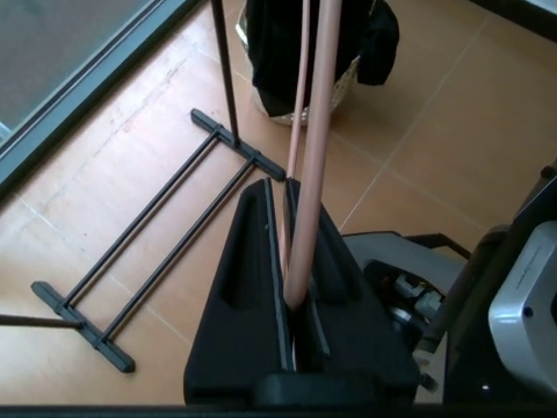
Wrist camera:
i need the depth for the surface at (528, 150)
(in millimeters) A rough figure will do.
roughly 1303 mm
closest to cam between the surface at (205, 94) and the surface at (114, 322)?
the surface at (114, 322)
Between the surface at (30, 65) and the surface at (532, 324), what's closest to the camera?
the surface at (532, 324)
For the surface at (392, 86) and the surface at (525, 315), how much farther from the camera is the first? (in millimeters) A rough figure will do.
roughly 1066 mm
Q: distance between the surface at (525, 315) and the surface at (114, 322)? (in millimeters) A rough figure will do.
roughly 1027 mm
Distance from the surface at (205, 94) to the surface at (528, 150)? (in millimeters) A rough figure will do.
roughly 1099 mm
